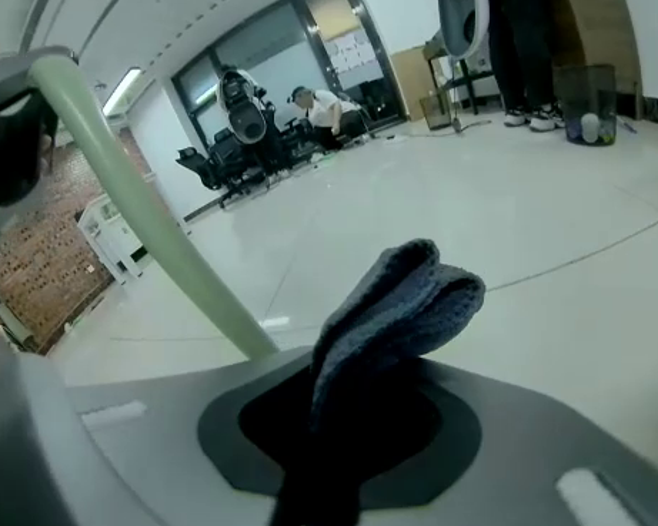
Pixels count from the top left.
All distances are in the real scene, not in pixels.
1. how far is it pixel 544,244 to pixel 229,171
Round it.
The estimated distance from pixel 229,171 to pixel 544,244 is 3.0 meters.
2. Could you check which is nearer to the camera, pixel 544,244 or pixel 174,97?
Comparing how far pixel 544,244 and pixel 174,97 are from the camera, the nearer is pixel 544,244.
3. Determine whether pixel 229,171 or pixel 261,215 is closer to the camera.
Looking at pixel 229,171 and pixel 261,215, the camera sits closer to pixel 261,215.
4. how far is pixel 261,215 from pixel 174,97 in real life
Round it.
The segment joining pixel 174,97 and pixel 261,215 has a length of 3.9 meters.
